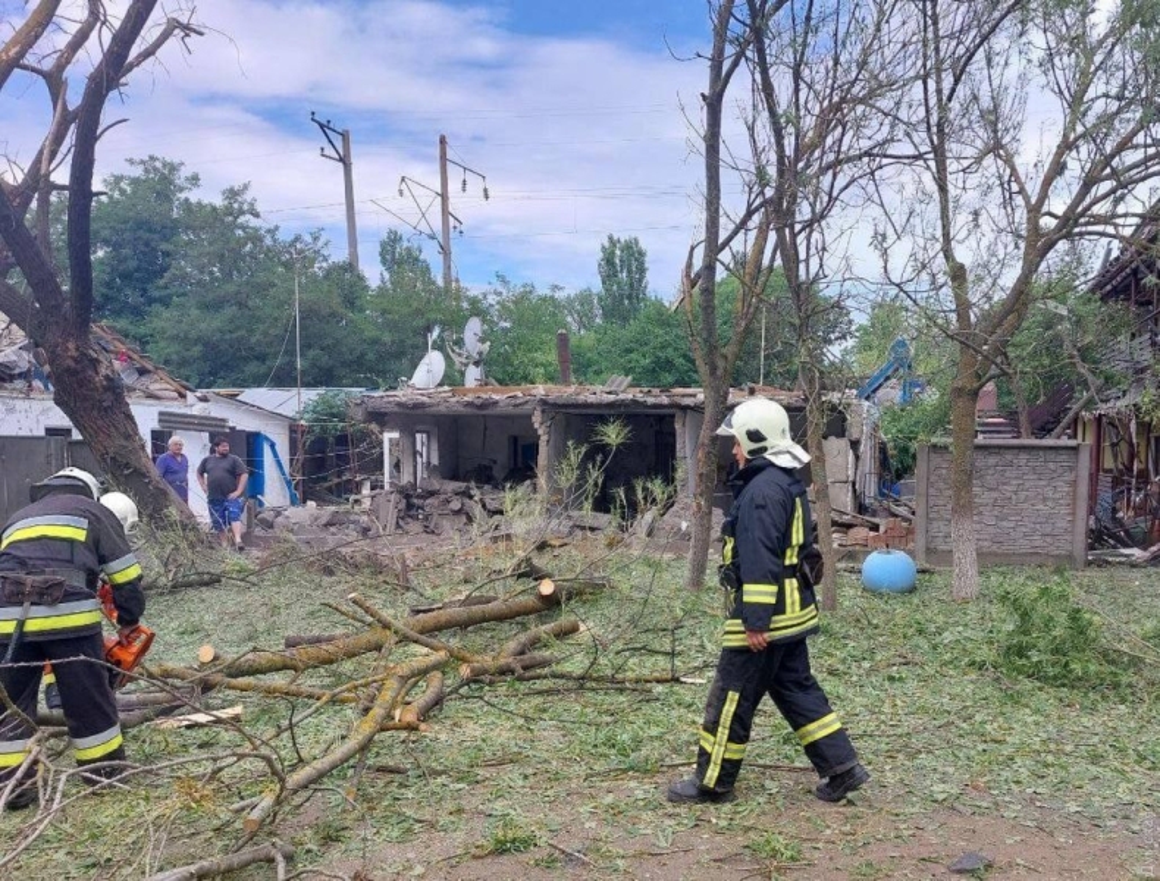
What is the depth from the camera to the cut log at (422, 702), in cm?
474.6
